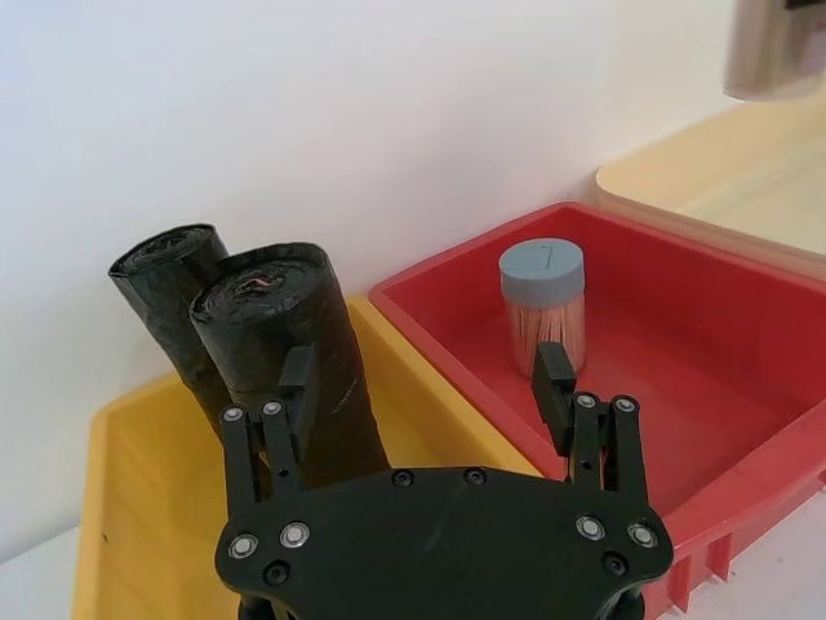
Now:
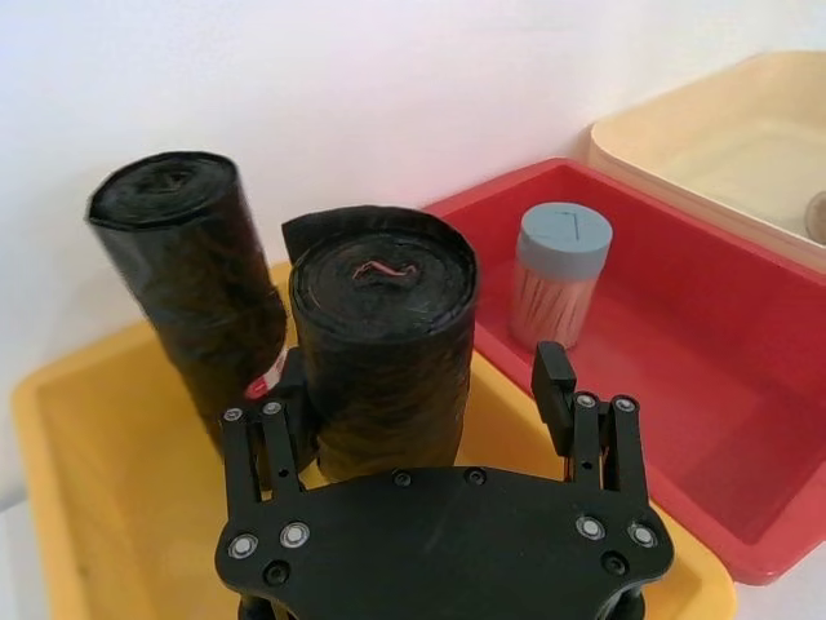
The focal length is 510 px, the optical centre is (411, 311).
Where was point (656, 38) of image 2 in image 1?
[655, 83]
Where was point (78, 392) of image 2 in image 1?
[138, 418]
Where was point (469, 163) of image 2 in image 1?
[466, 217]
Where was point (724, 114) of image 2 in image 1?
[774, 140]
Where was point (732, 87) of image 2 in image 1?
[775, 113]
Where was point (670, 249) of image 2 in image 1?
[667, 273]
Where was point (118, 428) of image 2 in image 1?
[171, 451]
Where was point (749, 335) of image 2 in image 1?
[757, 349]
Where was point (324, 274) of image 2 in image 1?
[225, 287]
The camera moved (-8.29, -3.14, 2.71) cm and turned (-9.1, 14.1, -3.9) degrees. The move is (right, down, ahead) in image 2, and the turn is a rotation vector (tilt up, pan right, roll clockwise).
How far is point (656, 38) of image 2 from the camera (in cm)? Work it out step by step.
In image 1: (655, 83)
Lens distortion: small
Corrected for the turn = (655, 83) rotated by (9.1, -14.1, 3.9) degrees = (545, 17)
Parallax in x = 545 − 656 = -111 px
Pixels from centre = 545 − 411 = 134 px
Depth = (focal length × move right − pixels from centre × move ahead) / parallax = (510 × (-8.29) − 134 × 2.71) / (-111) = (-4227.9 − 363.14) / (-111) = -4591.04 / (-111) = 41.4 cm
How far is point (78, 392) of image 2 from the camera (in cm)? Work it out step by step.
In image 1: (138, 418)
Lens distortion: small
Corrected for the turn = (138, 418) rotated by (9.1, -14.1, 3.9) degrees = (-50, 321)
Parallax in x = -50 − 78 = -128 px
Pixels from centre = -50 − 411 = -461 px
Depth = (focal length × move right − pixels from centre × move ahead) / parallax = (510 × (-8.29) − (-461) × 2.71) / (-128) = (-4227.9 − (-1249.31)) / (-128) = -2978.59 / (-128) = 23.3 cm
